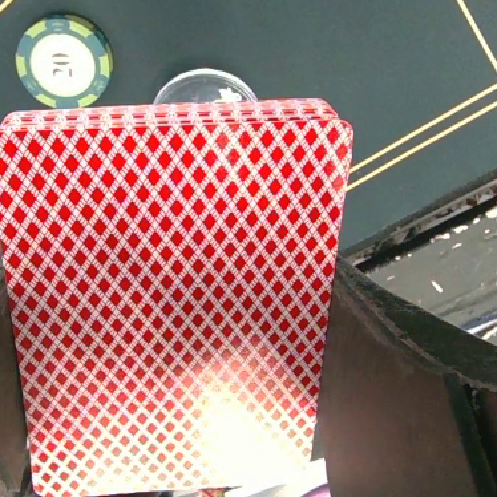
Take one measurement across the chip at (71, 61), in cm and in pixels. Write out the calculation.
Physical span ~ 4.1 cm
Opposite edges: (16, 61), (112, 61)
Span in the image = 112 - 16 = 96 px
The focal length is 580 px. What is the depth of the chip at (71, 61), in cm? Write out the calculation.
Depth = focal length * physical span / span in the image = 580 * 4.1 / 96 = 24.8 cm
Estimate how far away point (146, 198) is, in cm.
10.1
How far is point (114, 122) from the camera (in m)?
0.098
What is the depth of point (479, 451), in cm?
6.0
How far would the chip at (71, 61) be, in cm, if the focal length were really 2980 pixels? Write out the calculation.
Depth = focal length * physical span / span in the image = 2980 * 4.1 / 96 = 127.3 cm
